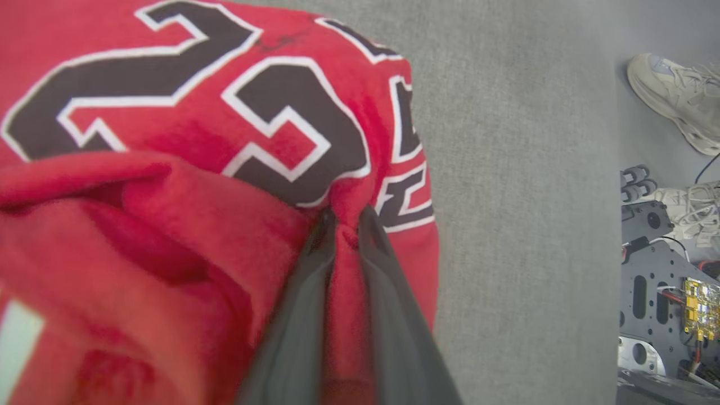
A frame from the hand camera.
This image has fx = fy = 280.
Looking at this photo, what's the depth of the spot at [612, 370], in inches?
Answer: The spot at [612, 370] sits about 5.5 inches away.
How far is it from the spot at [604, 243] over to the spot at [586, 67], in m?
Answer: Just about 0.124 meters.
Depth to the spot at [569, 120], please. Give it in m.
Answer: Approximately 0.170 meters.
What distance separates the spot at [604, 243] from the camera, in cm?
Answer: Close to 15.5 centimeters.
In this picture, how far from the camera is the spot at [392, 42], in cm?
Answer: 15.4 centimeters.
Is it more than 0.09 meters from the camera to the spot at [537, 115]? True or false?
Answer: true
